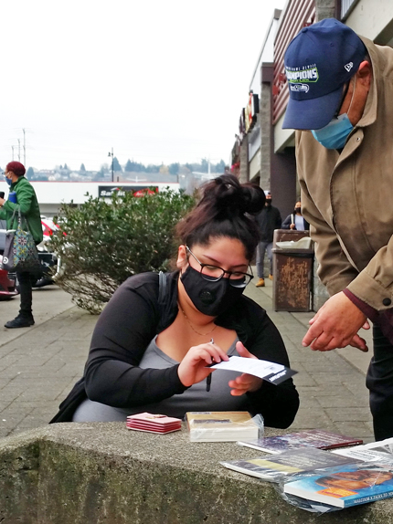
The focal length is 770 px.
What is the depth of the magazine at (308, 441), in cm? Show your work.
Edge pixels: (245, 446), (359, 438)
Actual span ≈ 34.9 cm
Apparent span = sqrt((359 - 245)^2 + (446 - 438)^2) = 114 px
Depth = focal length * actual span / apparent span = 770 * 34.9 / 114 = 235.7 cm
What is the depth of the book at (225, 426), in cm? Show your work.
Edge pixels: (187, 427), (264, 425)
Actual span ≈ 23.9 cm
Apparent span = sqrt((264 - 187)^2 + (427 - 425)^2) = 77 px
Depth = focal length * actual span / apparent span = 770 * 23.9 / 77 = 239.0 cm
